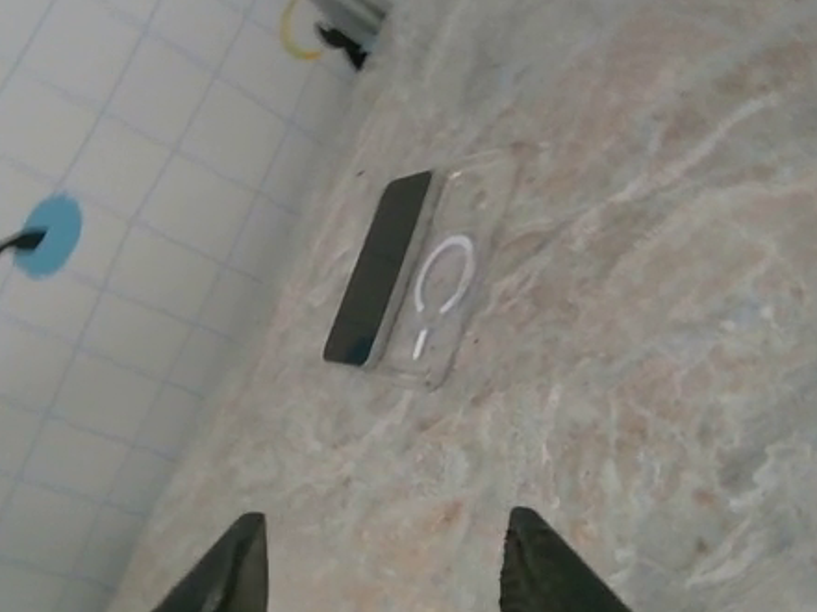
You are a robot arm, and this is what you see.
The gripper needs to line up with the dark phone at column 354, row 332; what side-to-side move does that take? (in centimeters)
1.9 cm to the left.

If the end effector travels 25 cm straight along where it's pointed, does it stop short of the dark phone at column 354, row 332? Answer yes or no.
Yes.

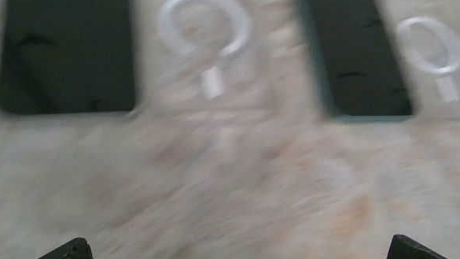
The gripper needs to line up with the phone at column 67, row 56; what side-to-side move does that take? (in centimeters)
9.1 cm to the left.

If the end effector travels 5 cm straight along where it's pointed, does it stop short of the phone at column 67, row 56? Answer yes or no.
Yes.

